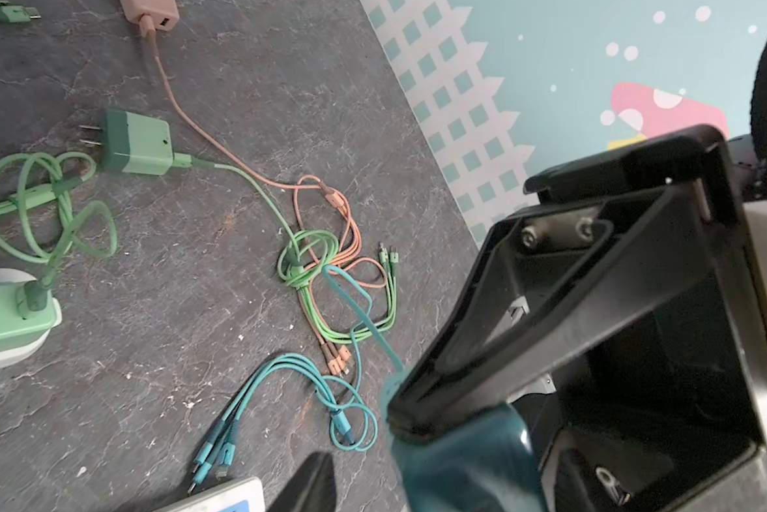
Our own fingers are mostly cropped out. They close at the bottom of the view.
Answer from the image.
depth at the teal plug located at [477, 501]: 8 centimeters.
